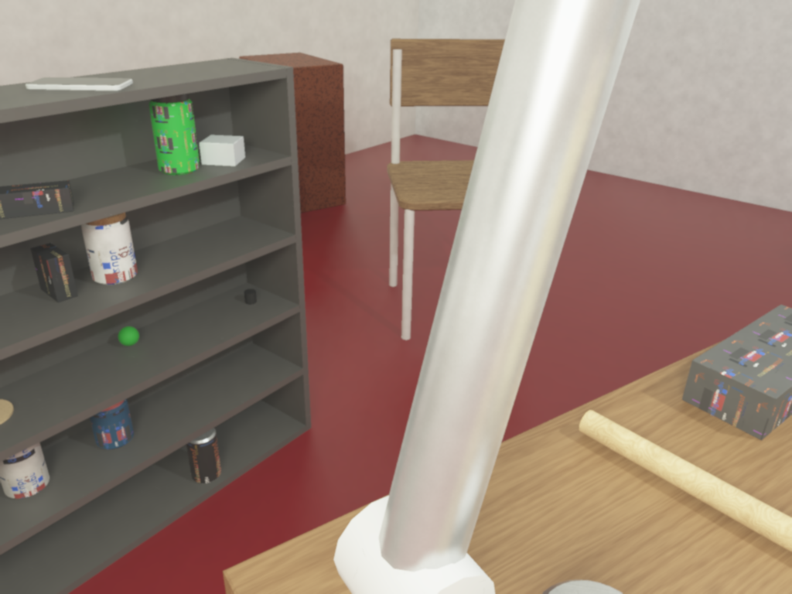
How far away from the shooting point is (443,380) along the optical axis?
32.8cm

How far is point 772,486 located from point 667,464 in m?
0.10

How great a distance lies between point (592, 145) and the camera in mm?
295

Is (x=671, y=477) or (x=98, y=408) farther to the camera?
(x=98, y=408)

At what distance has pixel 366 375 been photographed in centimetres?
191.7

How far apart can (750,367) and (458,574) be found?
482 mm

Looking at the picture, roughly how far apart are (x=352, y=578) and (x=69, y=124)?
3.502 ft

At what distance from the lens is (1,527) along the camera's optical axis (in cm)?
114.7

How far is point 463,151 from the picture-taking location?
413.6 cm

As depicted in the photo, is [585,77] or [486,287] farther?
[486,287]

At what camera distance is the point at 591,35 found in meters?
0.27

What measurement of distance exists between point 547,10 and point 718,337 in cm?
213.4

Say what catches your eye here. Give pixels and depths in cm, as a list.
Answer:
- box (747, 376): 68.0 cm

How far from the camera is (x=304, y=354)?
5.215 ft

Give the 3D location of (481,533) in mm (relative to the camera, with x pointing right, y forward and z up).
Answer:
(72, 557, -199)

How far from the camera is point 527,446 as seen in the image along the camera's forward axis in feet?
2.15

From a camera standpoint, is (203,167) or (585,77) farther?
(203,167)

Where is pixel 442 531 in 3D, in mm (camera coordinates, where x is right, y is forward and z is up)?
(25, 352, -125)
